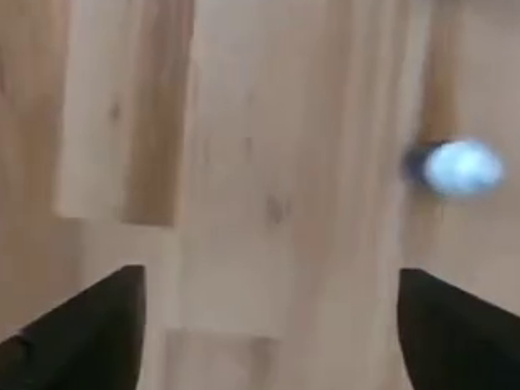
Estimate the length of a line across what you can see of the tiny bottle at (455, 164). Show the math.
Physical size ≈ 1.8 cm
Edge pixels: (455, 141), (455, 196)
Apparent size = 196 - 141 = 55 px
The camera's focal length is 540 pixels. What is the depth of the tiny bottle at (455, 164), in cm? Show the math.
Depth = focal length · physical size / apparent size = 540 · 1.8 / 55 = 17.7 cm
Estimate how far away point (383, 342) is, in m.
0.21
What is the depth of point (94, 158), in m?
0.20
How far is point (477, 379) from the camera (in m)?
0.07
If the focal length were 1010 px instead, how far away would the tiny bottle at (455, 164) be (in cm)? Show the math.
Depth = focal length · physical size / apparent size = 1010 · 1.8 / 55 = 33.1 cm
